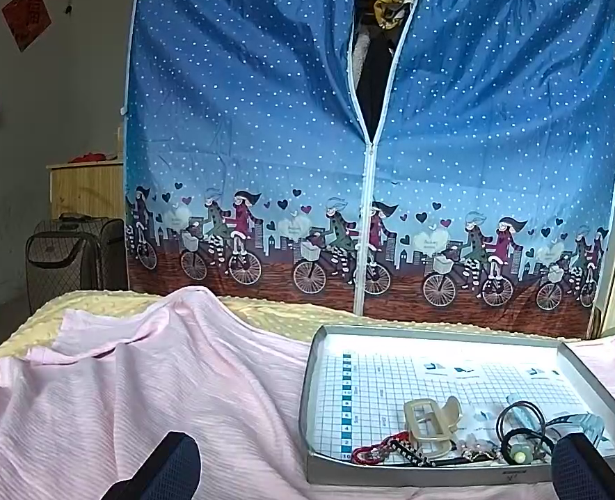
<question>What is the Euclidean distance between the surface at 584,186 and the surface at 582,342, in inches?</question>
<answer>~27.6 inches</answer>
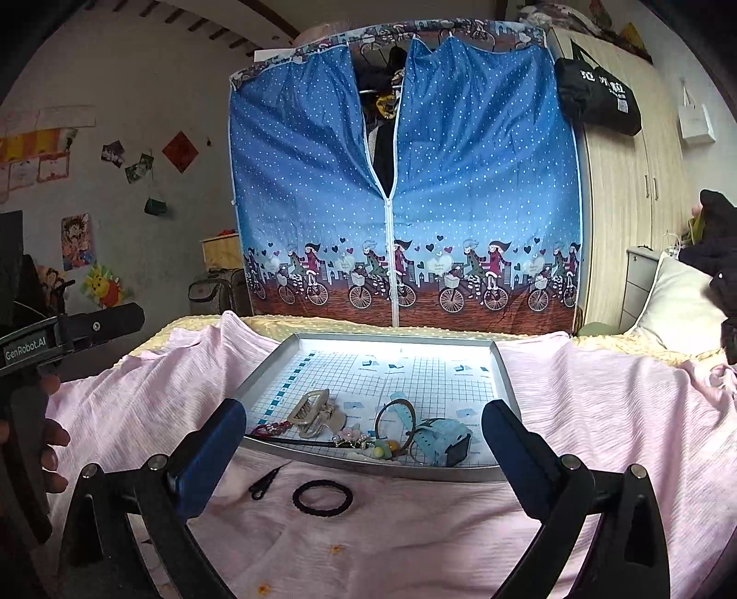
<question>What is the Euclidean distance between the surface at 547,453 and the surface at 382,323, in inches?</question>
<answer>~43.5 inches</answer>
